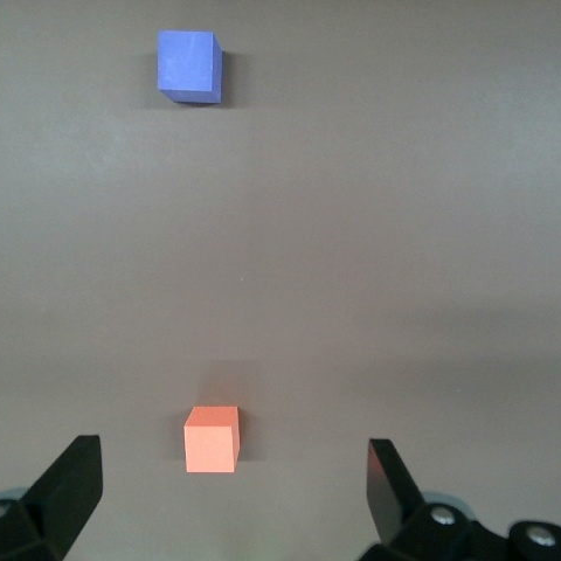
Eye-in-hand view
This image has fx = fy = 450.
If only the left half of the picture were kept, would the purple block at (188, 66) be cropped out?
=> no
Would a small leftward step of the gripper, as seen by the wrist camera, shrink its side-to-side gap to the purple block at (188, 66)?
=> yes
